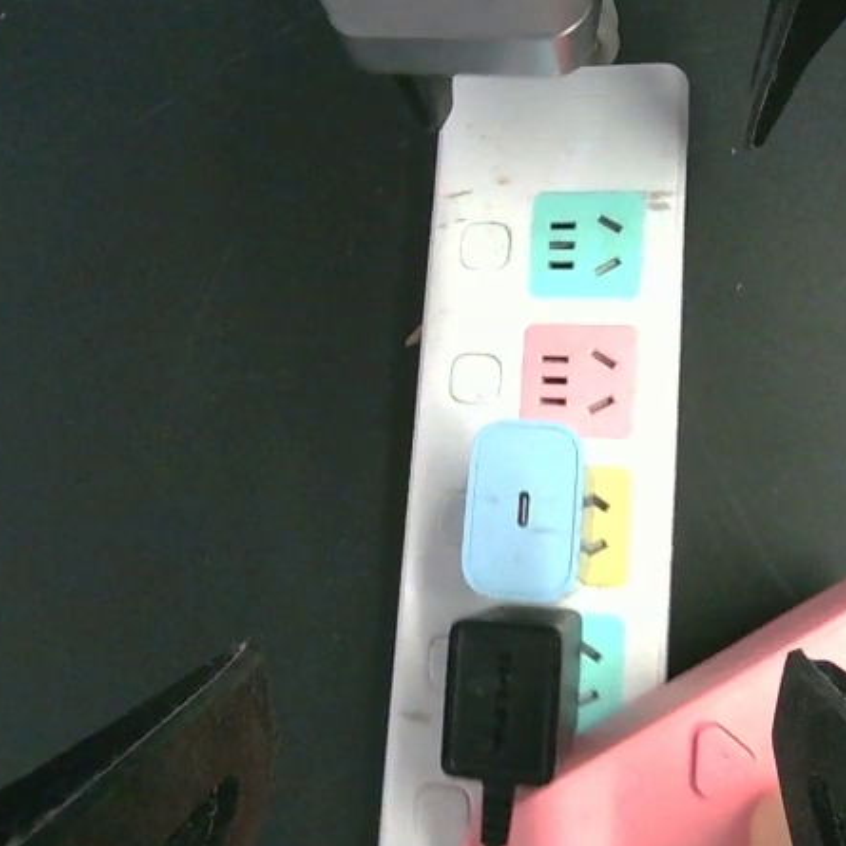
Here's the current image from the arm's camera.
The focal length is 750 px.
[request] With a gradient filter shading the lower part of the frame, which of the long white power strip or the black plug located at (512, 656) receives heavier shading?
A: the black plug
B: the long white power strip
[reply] A: the black plug
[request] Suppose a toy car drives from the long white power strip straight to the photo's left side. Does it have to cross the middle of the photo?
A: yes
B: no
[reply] A: yes
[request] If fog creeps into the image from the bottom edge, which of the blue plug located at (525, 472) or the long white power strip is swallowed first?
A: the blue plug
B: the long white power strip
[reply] A: the blue plug
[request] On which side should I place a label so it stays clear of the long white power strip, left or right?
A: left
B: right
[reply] A: left
